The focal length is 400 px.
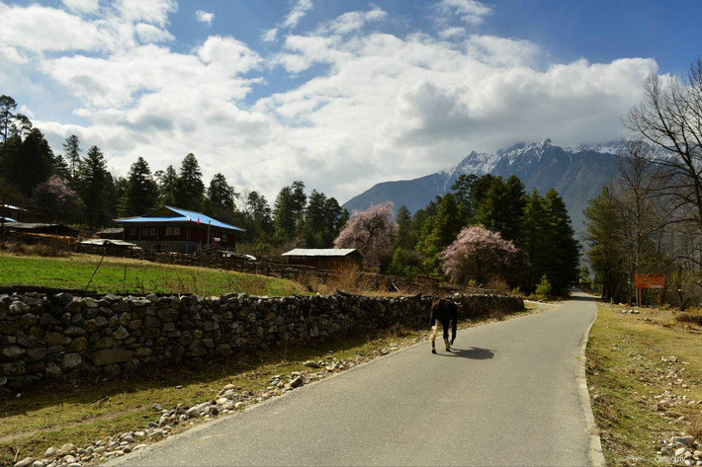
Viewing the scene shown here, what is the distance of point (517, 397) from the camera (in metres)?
7.11

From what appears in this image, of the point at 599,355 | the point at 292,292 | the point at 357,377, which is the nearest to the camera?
the point at 357,377

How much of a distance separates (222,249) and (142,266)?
32954 mm

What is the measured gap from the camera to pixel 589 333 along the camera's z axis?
18406mm

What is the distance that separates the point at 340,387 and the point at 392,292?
1818 centimetres

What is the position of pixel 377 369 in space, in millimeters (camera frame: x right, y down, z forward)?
(573, 2986, 8844)

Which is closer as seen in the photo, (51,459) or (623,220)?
(51,459)

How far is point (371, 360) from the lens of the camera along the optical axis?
9953mm

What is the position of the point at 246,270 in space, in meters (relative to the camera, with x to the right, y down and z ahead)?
(-8.32, 2.92, 32.22)

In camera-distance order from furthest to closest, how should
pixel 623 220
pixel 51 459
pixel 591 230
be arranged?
pixel 591 230, pixel 623 220, pixel 51 459

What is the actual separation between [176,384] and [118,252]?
3596 centimetres

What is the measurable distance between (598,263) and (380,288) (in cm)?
5291

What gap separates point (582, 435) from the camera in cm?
549

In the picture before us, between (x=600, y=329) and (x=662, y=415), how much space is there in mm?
14892

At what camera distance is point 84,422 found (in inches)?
224

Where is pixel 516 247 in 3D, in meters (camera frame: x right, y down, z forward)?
(23.66, 1.98, 57.75)

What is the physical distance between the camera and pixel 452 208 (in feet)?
202

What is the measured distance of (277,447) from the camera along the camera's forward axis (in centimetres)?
479

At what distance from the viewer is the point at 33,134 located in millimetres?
70750

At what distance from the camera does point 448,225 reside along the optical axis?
60844 mm

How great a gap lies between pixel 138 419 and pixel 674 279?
6342cm

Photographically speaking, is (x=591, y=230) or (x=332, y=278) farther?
(x=591, y=230)
